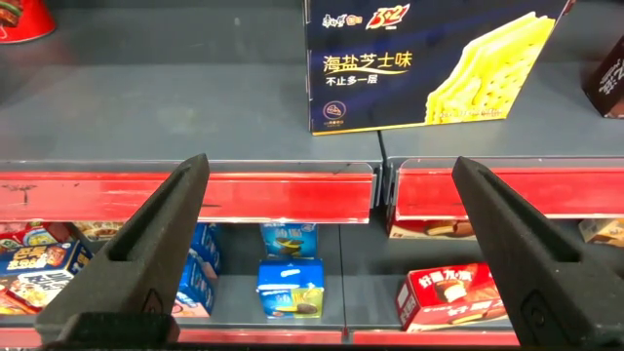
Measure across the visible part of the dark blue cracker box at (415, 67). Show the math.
Physical size ≈ 15.9 cm
Edges: (308, 67), (531, 67)
Size in the image = 531 - 308 = 223 px
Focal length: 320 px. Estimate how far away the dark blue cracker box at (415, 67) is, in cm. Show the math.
Distance = focal length * physical size / size in the image = 320 * 15.9 / 223 = 22.8 cm
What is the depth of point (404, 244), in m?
0.628
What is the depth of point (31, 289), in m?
0.476
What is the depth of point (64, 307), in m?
0.065
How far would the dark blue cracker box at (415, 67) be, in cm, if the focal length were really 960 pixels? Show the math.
Distance = focal length * physical size / size in the image = 960 * 15.9 / 223 = 68.4 cm
